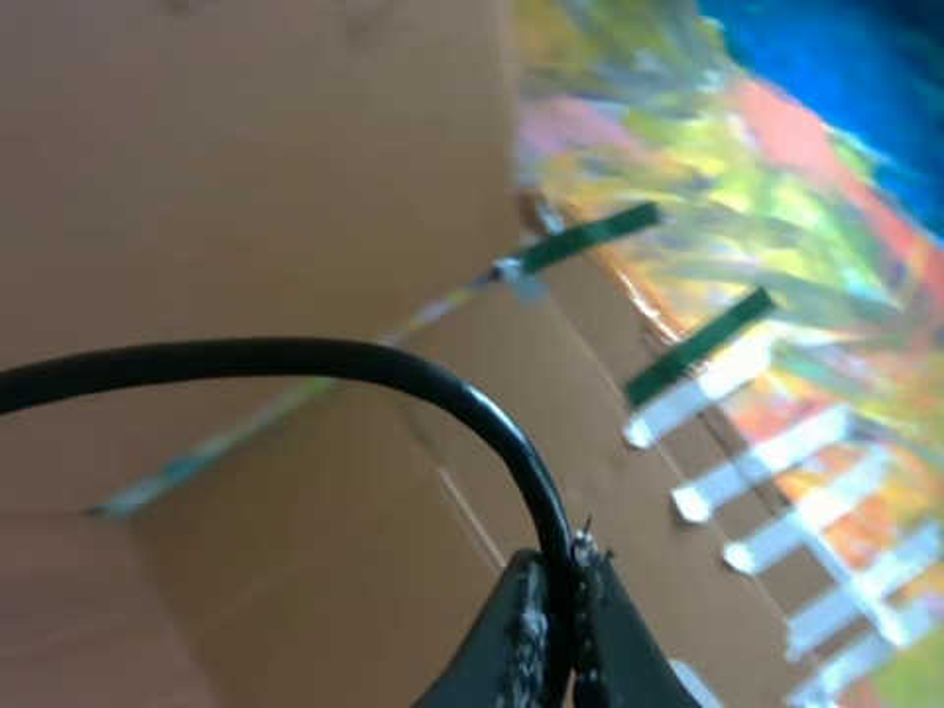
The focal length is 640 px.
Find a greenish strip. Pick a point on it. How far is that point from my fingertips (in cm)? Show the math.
Where the fingertips would meet: pixel (562, 581), depth ≈ 9.5 cm
Greenish strip: pixel (756, 305), depth ≈ 110.1 cm
Forward = object depth - fingertip depth = 110.1 - 9.5 = 100.6 cm
Right of the fingertips ≈ 32.3 cm
Down from the fingertips ≈ -11.8 cm
Straight-line distance = √(forward² + right² + down²) = √(100.6² + 32.3² + (-11.8)²) = 106.3 cm
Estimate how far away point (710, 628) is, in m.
0.959
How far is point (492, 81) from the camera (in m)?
0.652
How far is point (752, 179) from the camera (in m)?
1.168
